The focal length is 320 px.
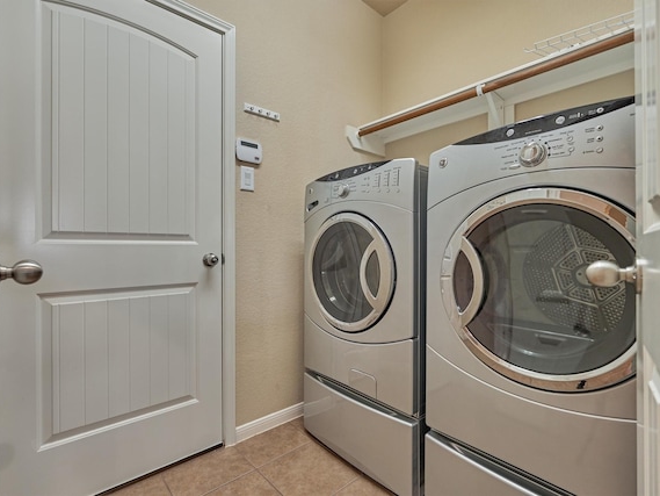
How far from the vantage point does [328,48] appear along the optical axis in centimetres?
197

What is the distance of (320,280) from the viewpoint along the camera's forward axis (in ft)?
5.11

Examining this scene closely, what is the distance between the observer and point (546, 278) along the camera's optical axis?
2.99 ft

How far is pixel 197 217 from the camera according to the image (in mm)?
1420

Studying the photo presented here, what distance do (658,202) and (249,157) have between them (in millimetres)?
1451

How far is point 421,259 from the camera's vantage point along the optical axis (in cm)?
119

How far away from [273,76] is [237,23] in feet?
0.90

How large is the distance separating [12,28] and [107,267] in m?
0.83

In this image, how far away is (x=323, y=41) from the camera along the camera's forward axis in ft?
6.35

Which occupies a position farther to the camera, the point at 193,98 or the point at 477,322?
the point at 193,98

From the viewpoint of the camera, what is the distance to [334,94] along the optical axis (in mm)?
1994

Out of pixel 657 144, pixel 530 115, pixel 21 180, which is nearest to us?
pixel 657 144

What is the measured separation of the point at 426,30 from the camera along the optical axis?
2068mm

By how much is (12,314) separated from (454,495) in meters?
1.54

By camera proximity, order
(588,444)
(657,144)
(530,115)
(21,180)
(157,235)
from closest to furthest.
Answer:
(657,144) → (588,444) → (21,180) → (157,235) → (530,115)

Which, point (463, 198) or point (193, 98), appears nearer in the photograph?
point (463, 198)

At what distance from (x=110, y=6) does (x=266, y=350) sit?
62.5 inches

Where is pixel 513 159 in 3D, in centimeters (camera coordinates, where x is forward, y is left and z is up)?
(93, -51, 25)

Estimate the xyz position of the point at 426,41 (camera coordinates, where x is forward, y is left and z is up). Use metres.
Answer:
(2.07, -0.60, 1.30)

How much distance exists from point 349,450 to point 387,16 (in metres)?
2.66

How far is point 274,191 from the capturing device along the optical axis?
1.69 meters

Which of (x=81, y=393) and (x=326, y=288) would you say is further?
(x=326, y=288)

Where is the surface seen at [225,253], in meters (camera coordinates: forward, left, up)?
(1.49, 0.49, -0.03)
